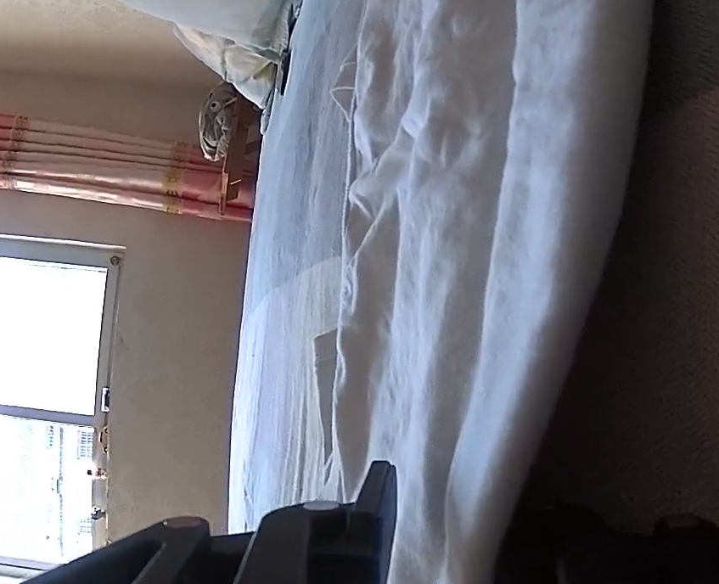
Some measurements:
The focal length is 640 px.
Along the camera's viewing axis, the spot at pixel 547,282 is 10.7 cm out.
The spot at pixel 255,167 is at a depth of 194.9 cm.
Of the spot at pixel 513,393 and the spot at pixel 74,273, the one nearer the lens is the spot at pixel 513,393.
